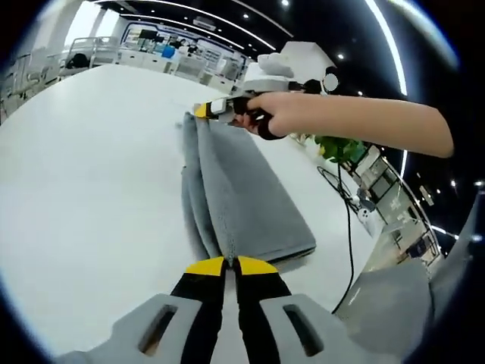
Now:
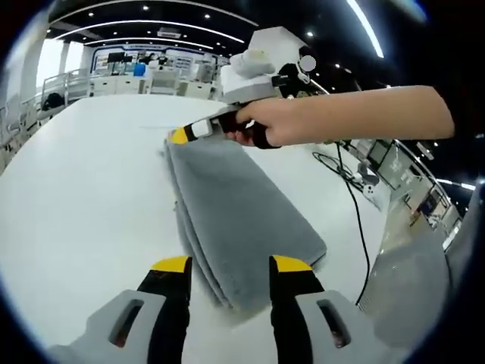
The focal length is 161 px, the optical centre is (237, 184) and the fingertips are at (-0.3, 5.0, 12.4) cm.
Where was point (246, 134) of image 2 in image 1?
[254, 122]
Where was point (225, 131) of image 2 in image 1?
[236, 112]
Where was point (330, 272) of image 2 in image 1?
[315, 268]
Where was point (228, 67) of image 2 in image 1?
[253, 63]
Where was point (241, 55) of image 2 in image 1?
[267, 56]
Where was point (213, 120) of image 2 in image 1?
[229, 101]
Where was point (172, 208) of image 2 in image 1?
[180, 172]
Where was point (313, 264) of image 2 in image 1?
[302, 252]
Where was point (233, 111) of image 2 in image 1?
[247, 98]
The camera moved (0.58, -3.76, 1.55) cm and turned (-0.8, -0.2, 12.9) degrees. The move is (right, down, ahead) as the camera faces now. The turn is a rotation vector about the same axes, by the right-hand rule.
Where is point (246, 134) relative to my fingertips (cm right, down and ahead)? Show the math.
Same point in image 1: (254, 122)
Lens distortion: too large to triangulate
Depth ≈ 22.4 cm
Right of the camera ≈ 1.3 cm
Down from the camera ≈ -7.1 cm
From the fingertips = (right, down, depth) − fingertips = (1.3, -7.1, 22.4) − (-0.3, 5.0, 12.4) = (1.6, -12.1, 10.0) cm
Between the fingers? no
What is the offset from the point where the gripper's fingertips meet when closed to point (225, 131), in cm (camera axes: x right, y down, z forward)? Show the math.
Same point in image 1: (236, 112)
Lens distortion: too large to triangulate
Depth ≈ 22.1 cm
Right of the camera ≈ -1.7 cm
Down from the camera ≈ -7.5 cm
From the fingertips = (right, down, depth) − fingertips = (-1.7, -7.5, 22.1) − (-0.3, 5.0, 12.4) = (-1.4, -12.5, 9.7) cm
Between the fingers? no
